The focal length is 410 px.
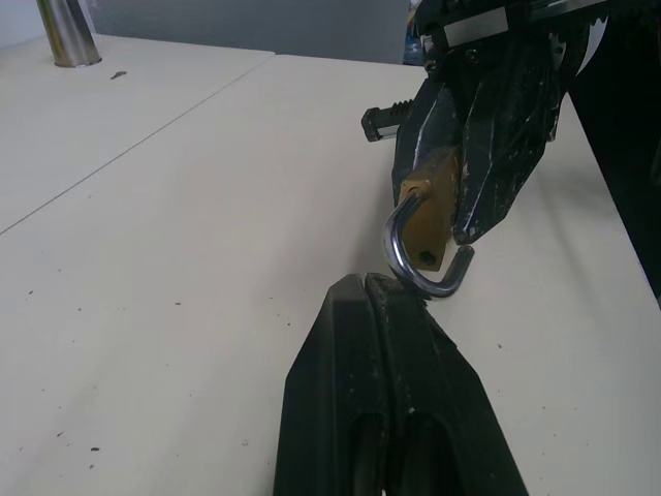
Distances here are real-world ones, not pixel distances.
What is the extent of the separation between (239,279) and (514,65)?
16.6 centimetres

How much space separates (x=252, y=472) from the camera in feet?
0.493

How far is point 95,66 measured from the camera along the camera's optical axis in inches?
20.59

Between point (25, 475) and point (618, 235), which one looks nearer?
point (25, 475)

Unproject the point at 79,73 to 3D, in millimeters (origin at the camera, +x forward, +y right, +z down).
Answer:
(502, -315, -221)

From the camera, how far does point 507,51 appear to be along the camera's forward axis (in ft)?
0.384

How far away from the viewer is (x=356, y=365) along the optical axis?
6.4cm

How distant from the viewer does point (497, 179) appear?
3.84 inches

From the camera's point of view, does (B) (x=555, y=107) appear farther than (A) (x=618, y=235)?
No

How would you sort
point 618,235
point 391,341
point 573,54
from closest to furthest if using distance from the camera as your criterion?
point 391,341 < point 573,54 < point 618,235

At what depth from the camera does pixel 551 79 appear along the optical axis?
4.75 inches

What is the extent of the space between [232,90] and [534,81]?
40.7 centimetres

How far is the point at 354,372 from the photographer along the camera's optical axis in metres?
0.063

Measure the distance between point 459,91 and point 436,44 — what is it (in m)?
0.020

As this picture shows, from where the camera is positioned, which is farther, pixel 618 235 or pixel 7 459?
pixel 618 235

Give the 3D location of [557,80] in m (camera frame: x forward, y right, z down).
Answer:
(0.123, 0.070, -0.052)

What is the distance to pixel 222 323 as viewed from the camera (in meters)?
0.201

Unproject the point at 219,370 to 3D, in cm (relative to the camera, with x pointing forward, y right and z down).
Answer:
(18.2, -5.0, 5.4)

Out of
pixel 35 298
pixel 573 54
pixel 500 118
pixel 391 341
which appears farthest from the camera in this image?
pixel 35 298

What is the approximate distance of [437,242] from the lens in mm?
99

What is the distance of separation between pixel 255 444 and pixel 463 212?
0.122 meters

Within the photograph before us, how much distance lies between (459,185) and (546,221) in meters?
0.202
